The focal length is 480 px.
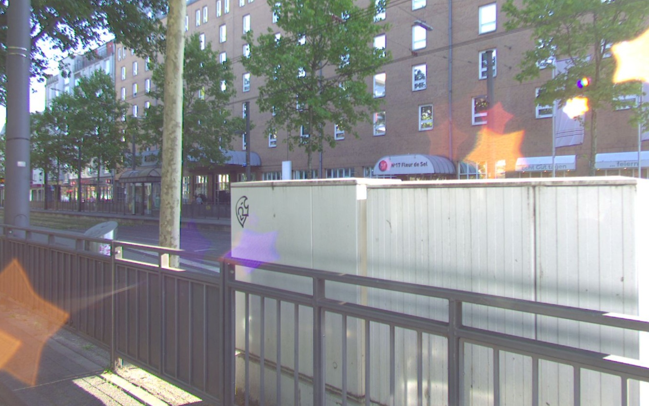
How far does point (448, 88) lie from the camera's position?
31.1 metres

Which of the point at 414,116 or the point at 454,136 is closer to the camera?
the point at 454,136

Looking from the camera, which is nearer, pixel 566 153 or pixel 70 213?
pixel 566 153

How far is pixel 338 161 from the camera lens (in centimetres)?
3744

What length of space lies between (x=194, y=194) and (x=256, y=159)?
11727 millimetres

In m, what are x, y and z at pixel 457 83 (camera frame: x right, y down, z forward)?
(8.54, -7.48, 30.67)

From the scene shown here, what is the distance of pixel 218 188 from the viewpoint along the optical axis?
48.9 m

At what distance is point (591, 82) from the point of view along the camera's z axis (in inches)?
486

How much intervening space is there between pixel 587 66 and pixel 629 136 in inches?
556

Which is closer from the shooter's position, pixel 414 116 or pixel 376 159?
pixel 414 116

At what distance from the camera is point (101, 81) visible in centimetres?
3914

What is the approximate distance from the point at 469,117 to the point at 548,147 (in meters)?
5.12

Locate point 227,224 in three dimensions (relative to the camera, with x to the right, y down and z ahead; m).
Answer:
(-0.61, 0.13, 2.98)

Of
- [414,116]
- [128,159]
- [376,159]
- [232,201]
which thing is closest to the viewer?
[232,201]

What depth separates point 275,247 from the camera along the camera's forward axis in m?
15.2

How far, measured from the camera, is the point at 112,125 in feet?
123

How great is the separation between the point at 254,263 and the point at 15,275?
6.20 m

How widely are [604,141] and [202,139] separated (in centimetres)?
2236

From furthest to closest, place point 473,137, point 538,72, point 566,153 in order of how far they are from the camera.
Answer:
point 473,137 → point 566,153 → point 538,72

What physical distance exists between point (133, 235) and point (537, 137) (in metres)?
22.1

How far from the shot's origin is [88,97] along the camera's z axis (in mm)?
37929

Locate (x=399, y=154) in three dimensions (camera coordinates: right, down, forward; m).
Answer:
(5.31, -3.31, 33.63)

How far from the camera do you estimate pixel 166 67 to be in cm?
418
